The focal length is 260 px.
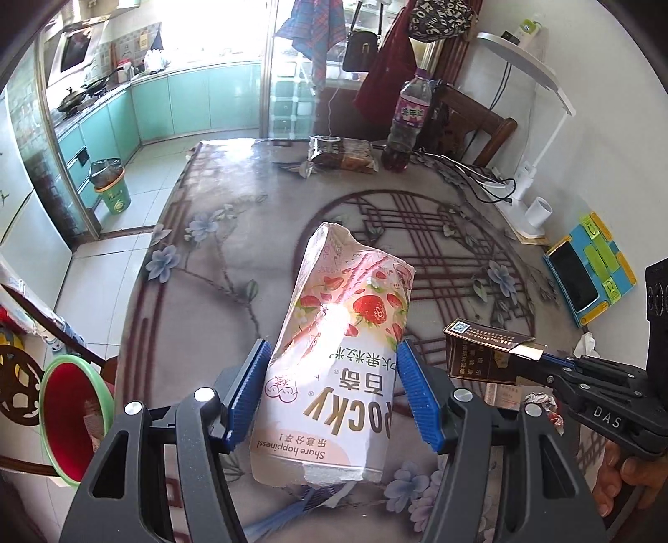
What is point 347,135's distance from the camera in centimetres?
100.7

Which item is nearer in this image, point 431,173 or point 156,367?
point 156,367

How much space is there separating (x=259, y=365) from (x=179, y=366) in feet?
0.697

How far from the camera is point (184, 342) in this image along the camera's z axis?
0.849ft

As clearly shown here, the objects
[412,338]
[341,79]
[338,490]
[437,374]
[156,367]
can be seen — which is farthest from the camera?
[341,79]

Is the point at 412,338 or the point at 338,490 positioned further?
the point at 412,338

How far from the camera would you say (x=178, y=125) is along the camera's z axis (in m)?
1.828

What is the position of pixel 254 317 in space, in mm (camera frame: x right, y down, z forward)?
(-96, 43, 294)

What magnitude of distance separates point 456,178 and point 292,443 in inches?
27.35

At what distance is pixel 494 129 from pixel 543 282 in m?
0.519

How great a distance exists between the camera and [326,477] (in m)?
0.075

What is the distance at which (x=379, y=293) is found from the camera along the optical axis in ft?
0.476

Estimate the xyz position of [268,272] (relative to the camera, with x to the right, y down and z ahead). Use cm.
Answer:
(-8.8, -1.2, 33.3)

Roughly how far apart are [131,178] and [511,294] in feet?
8.199

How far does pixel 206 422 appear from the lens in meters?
0.062

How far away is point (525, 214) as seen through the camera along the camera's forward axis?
527mm

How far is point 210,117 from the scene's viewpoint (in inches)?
74.21

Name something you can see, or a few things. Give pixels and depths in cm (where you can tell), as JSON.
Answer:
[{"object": "drink bottle", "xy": [407, 121], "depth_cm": 42.6}, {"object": "blue holder", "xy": [589, 275]}, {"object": "tissue", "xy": [585, 344]}, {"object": "desk lamp", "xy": [530, 175], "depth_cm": 48.6}, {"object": "pink strawberry Pocky box", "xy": [342, 355], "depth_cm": 10.7}, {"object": "snack bag", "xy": [342, 150], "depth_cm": 48.8}]
